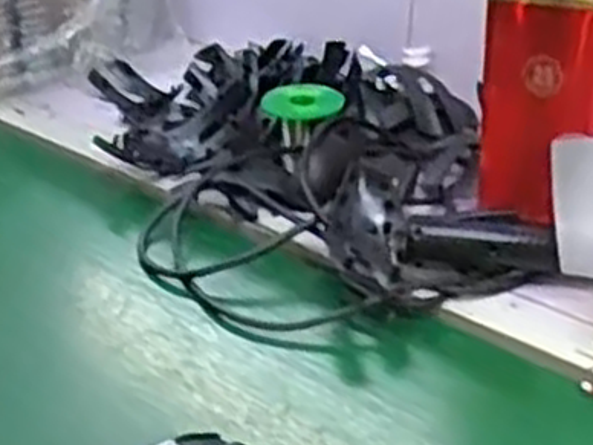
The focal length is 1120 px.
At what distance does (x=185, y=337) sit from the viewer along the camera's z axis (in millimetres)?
775

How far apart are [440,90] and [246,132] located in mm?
180

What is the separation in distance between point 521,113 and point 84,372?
364mm

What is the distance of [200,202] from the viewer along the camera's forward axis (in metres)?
0.92

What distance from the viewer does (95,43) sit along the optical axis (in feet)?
3.91

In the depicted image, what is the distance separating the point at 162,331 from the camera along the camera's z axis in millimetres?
785

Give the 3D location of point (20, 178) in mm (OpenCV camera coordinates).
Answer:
(-269, -43, 1076)

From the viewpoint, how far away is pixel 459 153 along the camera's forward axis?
968 mm

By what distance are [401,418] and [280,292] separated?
174 millimetres

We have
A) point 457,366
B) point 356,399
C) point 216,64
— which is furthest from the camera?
point 216,64

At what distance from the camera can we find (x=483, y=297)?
809mm

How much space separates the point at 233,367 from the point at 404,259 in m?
0.16

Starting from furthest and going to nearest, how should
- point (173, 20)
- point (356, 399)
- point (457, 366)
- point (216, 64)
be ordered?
point (173, 20)
point (216, 64)
point (457, 366)
point (356, 399)

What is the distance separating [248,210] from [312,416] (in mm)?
254

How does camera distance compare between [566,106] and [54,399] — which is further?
[566,106]

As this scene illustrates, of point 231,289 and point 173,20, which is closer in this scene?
point 231,289

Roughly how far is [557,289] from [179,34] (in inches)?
24.13

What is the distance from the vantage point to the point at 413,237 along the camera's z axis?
80.6 cm

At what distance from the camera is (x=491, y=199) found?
0.87m

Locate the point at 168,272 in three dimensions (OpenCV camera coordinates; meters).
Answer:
(-0.098, 0.039, 0.855)

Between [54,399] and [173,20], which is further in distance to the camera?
[173,20]

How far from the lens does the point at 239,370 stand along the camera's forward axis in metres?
0.74

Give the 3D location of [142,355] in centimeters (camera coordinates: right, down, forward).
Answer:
(-10.6, 9.1, 76.0)
